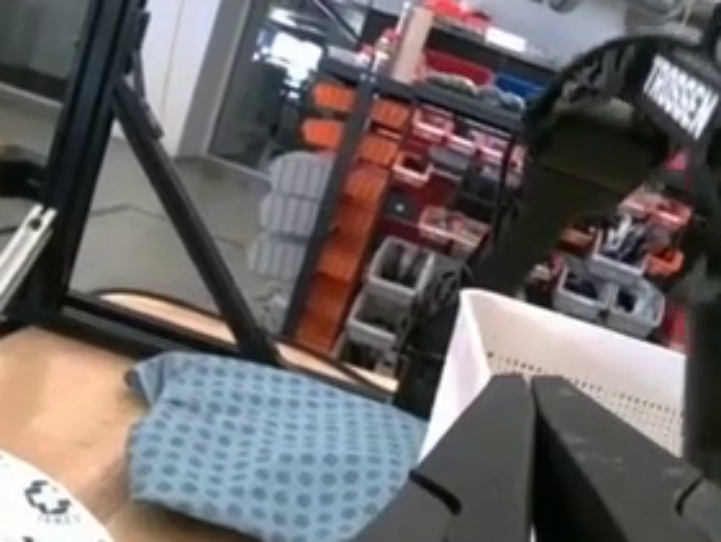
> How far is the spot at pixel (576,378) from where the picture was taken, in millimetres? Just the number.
378
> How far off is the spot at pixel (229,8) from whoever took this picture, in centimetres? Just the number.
477.0
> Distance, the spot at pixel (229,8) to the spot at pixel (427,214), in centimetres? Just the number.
292.5
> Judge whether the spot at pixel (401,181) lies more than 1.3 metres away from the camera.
Yes
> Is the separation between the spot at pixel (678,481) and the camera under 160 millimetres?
Yes
